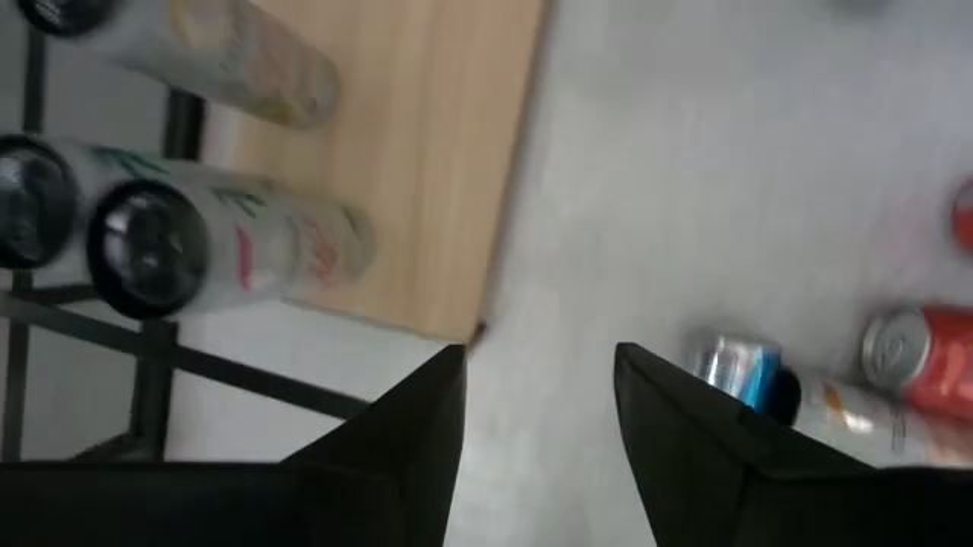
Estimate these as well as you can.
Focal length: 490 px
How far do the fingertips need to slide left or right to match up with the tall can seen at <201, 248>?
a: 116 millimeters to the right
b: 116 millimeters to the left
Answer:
b: 116 millimeters to the left
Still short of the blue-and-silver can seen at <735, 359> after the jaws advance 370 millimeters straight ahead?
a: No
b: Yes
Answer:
a: No
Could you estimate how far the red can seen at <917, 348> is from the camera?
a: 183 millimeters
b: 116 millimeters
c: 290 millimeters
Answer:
c: 290 millimeters
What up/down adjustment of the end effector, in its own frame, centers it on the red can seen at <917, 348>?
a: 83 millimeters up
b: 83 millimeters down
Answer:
b: 83 millimeters down
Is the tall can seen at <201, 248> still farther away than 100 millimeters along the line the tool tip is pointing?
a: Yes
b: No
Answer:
b: No
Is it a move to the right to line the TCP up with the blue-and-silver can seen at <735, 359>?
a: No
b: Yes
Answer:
b: Yes
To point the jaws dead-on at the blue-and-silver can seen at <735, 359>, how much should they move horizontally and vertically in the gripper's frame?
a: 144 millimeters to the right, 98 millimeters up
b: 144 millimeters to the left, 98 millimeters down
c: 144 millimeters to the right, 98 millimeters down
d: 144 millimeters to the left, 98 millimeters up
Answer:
c: 144 millimeters to the right, 98 millimeters down
